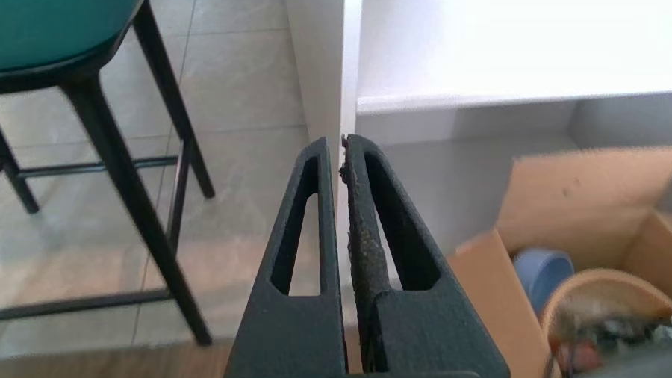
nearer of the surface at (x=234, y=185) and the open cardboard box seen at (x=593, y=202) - The open cardboard box seen at (x=593, y=202)
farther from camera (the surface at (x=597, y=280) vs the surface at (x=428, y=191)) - The surface at (x=428, y=191)
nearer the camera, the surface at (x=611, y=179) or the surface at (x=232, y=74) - The surface at (x=611, y=179)
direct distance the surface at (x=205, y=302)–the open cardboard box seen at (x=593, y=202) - 66.0 centimeters
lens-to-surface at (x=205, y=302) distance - 88.5 centimeters
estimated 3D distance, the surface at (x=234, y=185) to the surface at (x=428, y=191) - 44.8 centimeters
